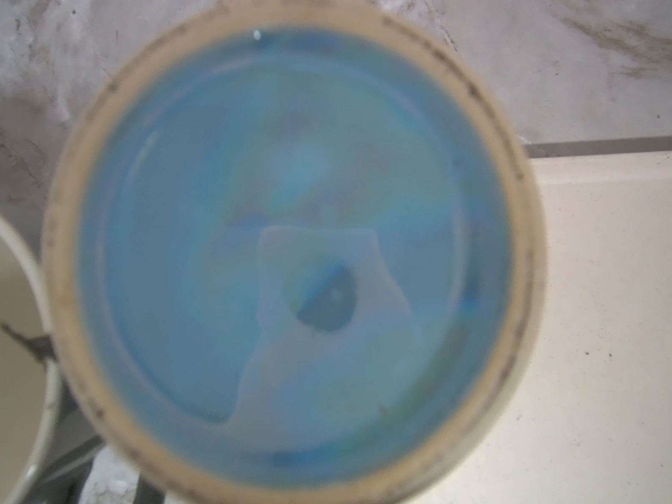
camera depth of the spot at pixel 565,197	6.5 in
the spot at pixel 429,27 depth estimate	6.8 in
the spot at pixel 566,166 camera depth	6.3 in
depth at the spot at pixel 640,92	6.8 in
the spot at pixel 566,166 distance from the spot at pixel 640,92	2.3 in
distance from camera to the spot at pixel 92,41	6.5 in
